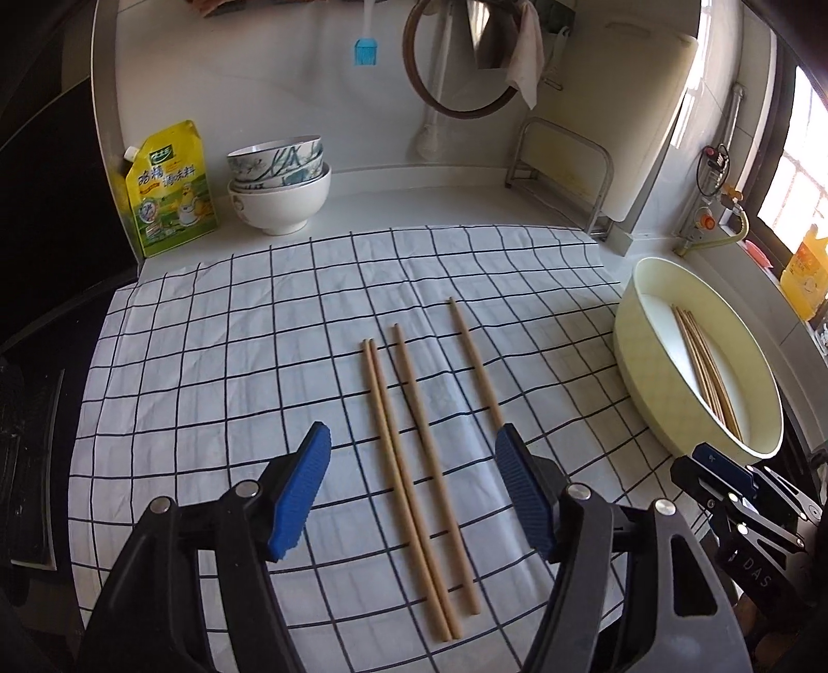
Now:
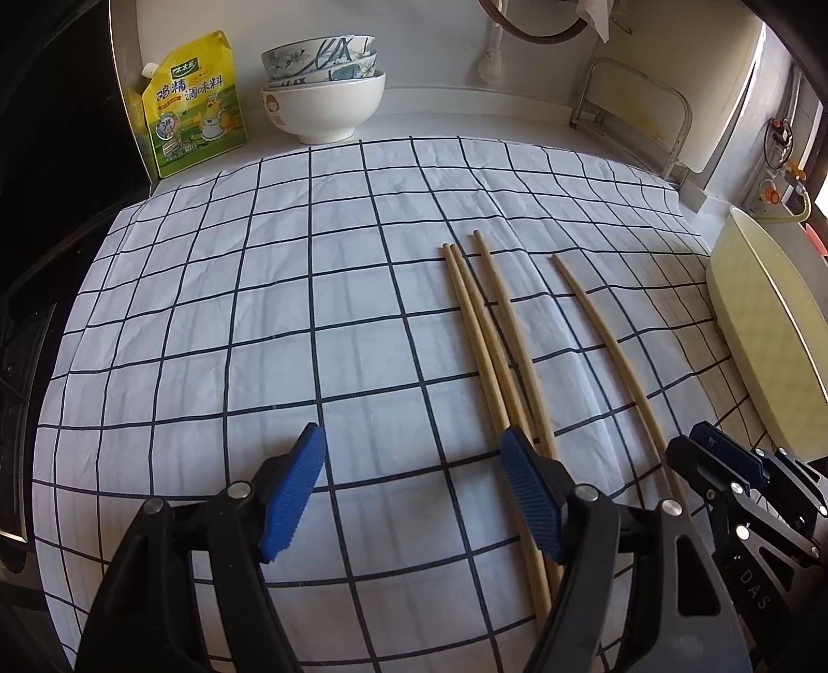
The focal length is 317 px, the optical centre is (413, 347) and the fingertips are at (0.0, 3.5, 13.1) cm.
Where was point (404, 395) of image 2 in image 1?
[342, 451]
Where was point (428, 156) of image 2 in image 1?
[364, 251]
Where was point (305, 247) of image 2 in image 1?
[272, 343]
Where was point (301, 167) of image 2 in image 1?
[264, 266]
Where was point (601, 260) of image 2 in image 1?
[502, 333]
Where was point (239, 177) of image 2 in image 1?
[215, 272]
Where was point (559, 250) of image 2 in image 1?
[465, 330]
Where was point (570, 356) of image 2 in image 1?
[459, 418]
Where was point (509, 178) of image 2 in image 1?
[432, 265]
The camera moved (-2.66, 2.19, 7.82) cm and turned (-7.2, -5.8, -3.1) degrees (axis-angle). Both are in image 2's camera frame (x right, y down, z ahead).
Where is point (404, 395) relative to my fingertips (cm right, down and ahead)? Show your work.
Same point in image 1: (342, 451)
Lens distortion: too large to triangulate
Depth ≈ 13.9 cm
Right of the camera = (x - centre x) · depth / focal length = (404 - 413) · 13.9 / 317 = -0.4 cm
Down from the camera = (y - centre y) · depth / focal length = (395 - 347) · 13.9 / 317 = 2.1 cm
From the fingertips = (right, down, depth) - fingertips = (-0.4, 2.1, 13.9) - (0.0, 3.5, 13.1) = (-0.4, -1.4, 0.8) cm
Between the fingers? maybe
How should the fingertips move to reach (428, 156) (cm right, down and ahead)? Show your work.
Same point in image 1: (364, 251)
Lens distortion: too large to triangulate
Depth ≈ 24.9 cm
Right of the camera ≈ 1.4 cm
Down from the camera ≈ -17.2 cm
From the fingertips = (right, down, depth) - fingertips = (1.4, -17.2, 24.9) - (0.0, 3.5, 13.1) = (1.4, -20.7, 11.8) cm
Between the fingers? no
